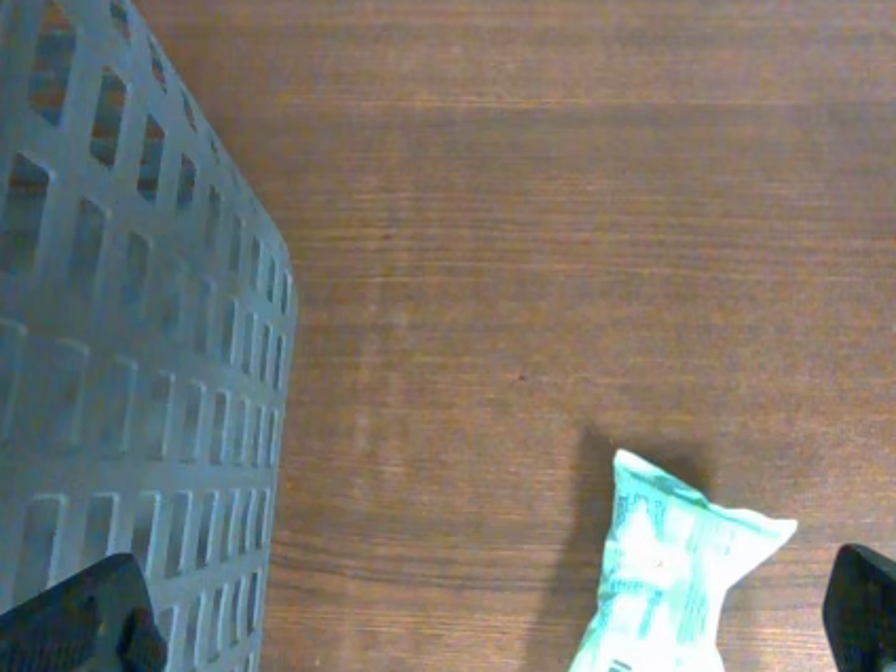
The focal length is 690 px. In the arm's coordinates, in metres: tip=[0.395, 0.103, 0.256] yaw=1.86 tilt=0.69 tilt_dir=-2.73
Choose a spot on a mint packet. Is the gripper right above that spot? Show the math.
Mint packet: at (685, 546)
Where the gripper would land: (543, 530)
Error right in the image ≈ 0.065 m
Error up in the image ≈ -0.006 m
Image right, in the arm's axes = (cos(yaw), sin(yaw)) = (cos(1.86), sin(1.86)) = (-0.285, 0.958)
Image up, in the arm's axes = (-sin(yaw), cos(yaw)) = (-0.958, -0.285)
Move = error right × image right + error up × image up = 0.065 × (-0.285, 0.958) + (-0.006) × (-0.958, -0.285) = (-0.013, 0.064) m
Goal = tip + move = (0.395, 0.103) + (-0.013, 0.064) = (0.382, 0.167) m
Length of the move = √((-0.013)² + 0.064²) = 0.065 m
Lined up (within 0.02 m)? 0.065 ≥ 0.02, so no
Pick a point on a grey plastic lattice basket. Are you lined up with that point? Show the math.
Grey plastic lattice basket: at (102, 377)
Where the gripper would land: (543, 530)
Error right in the image ≈ -0.108 m
Error up in the image ≈ 0.043 m
Image right, in the arm's axes = (cos(yaw), sin(yaw)) = (cos(1.86), sin(1.86)) = (-0.285, 0.958)
Image up, in the arm's axes = (-sin(yaw), cos(yaw)) = (-0.958, -0.285)
Move = error right × image right + error up × image up = -0.108 × (-0.285, 0.958) + 0.043 × (-0.958, -0.285) = (-0.010, -0.116) m
Goal = tip + move = (0.395, 0.103) + (-0.010, -0.116) = (0.385, -0.013) m
Length of the move = √((-0.010)² + (-0.116)²) = 0.116 m
Lined up (within 0.02 m)? 0.116 ≥ 0.02, so no
